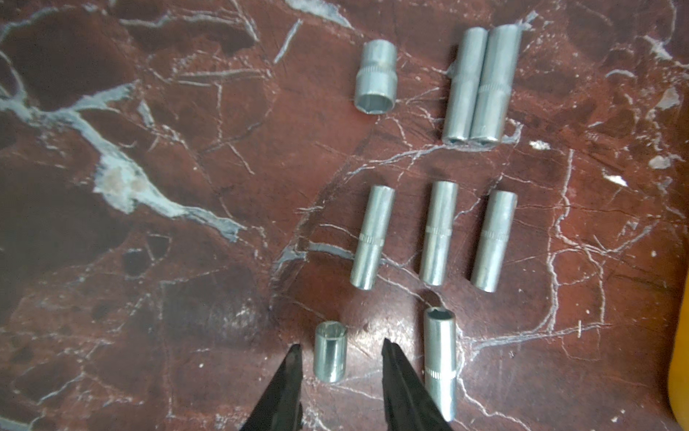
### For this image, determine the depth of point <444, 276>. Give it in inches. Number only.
5

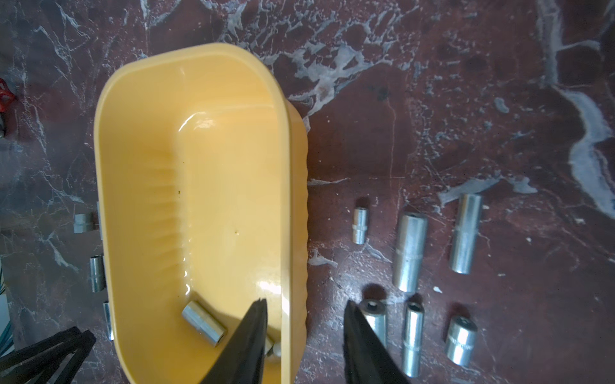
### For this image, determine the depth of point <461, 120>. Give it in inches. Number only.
5

